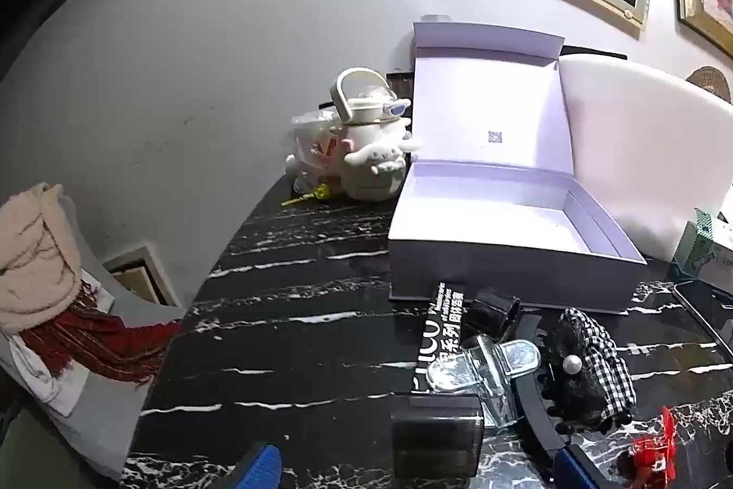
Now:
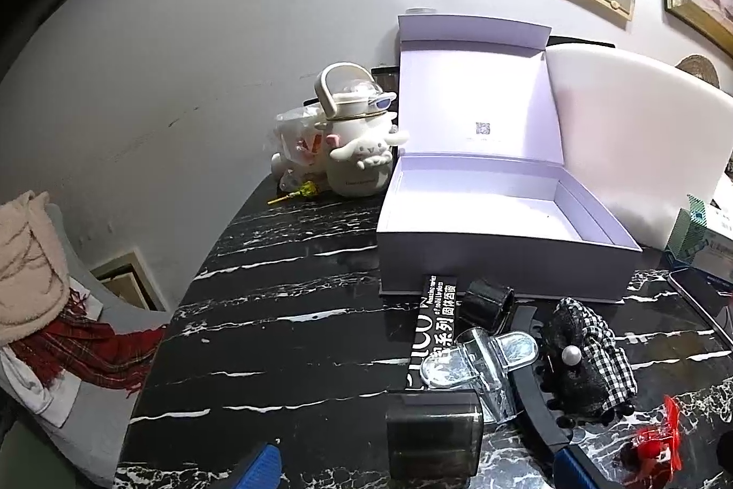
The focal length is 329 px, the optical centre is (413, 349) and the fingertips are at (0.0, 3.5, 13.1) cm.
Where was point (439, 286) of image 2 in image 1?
[447, 293]
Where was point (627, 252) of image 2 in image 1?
[632, 264]
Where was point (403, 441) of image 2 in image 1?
[408, 441]
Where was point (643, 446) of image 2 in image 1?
[639, 455]
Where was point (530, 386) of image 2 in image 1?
[531, 393]
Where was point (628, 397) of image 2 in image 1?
[626, 406]
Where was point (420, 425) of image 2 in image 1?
[424, 427]
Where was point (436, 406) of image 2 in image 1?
[440, 408]
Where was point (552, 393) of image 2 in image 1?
[552, 401]
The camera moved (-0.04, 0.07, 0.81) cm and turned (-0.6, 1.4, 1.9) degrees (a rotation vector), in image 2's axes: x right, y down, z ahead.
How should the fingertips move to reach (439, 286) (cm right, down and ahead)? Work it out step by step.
Same point in image 1: (447, 293)
Lens distortion: small
Corrected for the turn = (447, 293) rotated by (0.6, -1.4, -1.9) degrees = (437, 289)
Disparity in y = 289 - 286 = 3 px, too small to triangulate
Depth ≈ 24.2 cm
Right of the camera = (x - centre x) * depth / focal length = (439 - 413) * 24.2 / 329 = 1.9 cm
Down from the camera = (y - centre y) * depth / focal length = (286 - 349) * 24.2 / 329 = -4.6 cm
Offset = (right, down, depth) - fingertips = (1.9, -4.6, 24.2) - (0.0, 3.5, 13.1) = (1.9, -8.1, 11.1) cm
Between the fingers? no
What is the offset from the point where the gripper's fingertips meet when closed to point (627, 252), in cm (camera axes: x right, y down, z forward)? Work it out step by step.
Same point in image 1: (632, 264)
Lens distortion: too large to triangulate
Depth ≈ 22.1 cm
Right of the camera ≈ 17.7 cm
Down from the camera ≈ -8.0 cm
Offset = (right, down, depth) - fingertips = (17.7, -8.0, 22.1) - (0.0, 3.5, 13.1) = (17.7, -11.5, 9.0) cm
Between the fingers? no
